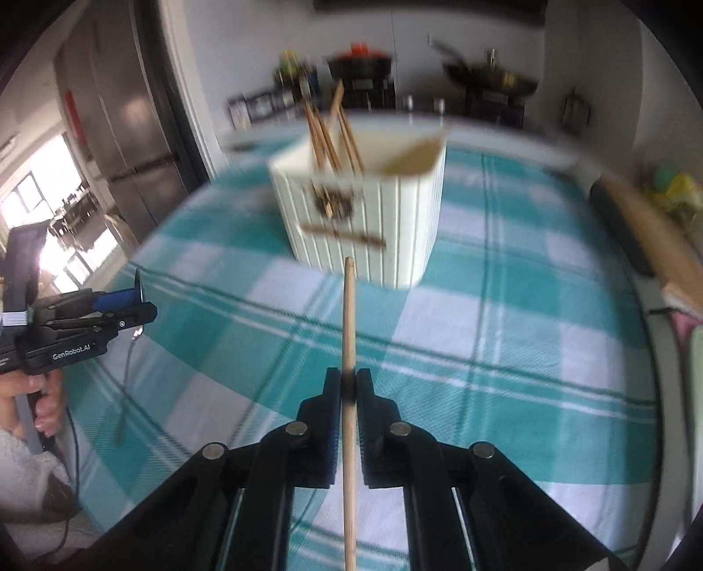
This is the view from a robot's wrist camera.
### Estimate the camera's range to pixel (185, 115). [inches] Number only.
22.4

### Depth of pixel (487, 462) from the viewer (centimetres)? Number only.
5.4

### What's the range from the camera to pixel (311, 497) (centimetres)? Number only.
16.9

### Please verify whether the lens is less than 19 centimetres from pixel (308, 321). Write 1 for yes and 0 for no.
0

